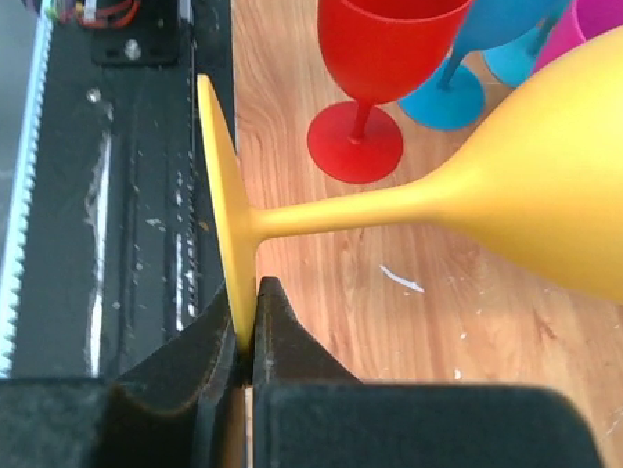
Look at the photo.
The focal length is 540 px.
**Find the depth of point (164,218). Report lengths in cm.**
Around 38.1 centimetres.

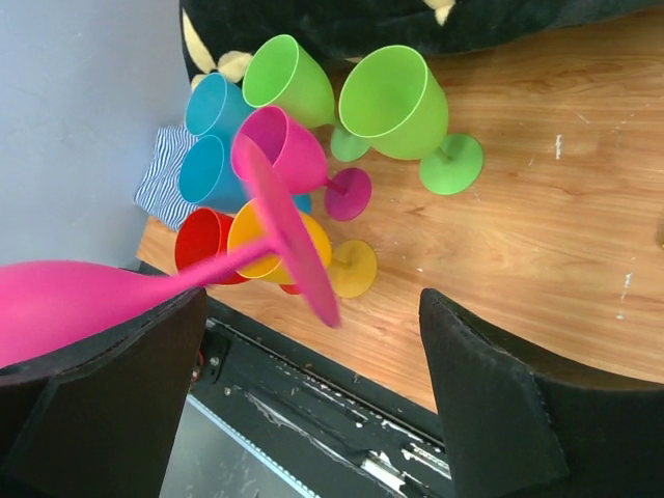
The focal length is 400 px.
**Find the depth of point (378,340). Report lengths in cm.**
Around 46.8 centimetres.

